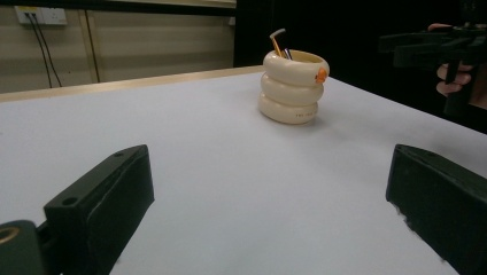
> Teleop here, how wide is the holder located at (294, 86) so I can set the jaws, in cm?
about 9.8 cm
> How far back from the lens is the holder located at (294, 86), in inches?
about 14.4 in
